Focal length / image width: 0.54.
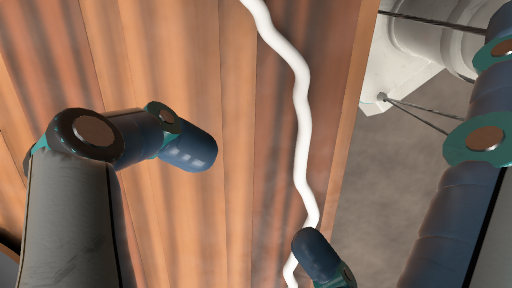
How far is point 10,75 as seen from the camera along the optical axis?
275mm

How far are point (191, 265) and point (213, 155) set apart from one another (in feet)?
1.150

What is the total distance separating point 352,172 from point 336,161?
0.972 meters

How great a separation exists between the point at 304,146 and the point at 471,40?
0.371m

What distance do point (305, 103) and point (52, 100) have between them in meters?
0.253

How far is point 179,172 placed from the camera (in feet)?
1.063

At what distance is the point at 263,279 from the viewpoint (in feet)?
1.340

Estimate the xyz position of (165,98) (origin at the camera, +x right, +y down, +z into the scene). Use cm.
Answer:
(-9.0, -4.5, 28.2)

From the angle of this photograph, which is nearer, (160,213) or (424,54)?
(160,213)

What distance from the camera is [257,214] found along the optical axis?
350 millimetres

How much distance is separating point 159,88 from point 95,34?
0.233ft

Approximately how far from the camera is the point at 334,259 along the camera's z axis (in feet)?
0.387

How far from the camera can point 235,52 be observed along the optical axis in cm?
26.1

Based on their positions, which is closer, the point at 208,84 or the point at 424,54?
the point at 208,84

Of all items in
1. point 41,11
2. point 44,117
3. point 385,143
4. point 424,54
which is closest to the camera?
point 41,11

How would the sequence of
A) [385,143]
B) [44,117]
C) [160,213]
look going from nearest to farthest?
[44,117] < [160,213] < [385,143]

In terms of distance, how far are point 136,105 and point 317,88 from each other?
18.2cm

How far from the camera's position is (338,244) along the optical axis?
4.690ft

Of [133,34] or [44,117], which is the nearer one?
[133,34]

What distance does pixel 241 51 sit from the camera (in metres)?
0.261

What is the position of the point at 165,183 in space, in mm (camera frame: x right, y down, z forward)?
(-106, 46, 332)

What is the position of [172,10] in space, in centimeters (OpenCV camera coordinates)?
(-7.2, -11.5, 24.4)

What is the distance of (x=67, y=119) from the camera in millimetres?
58
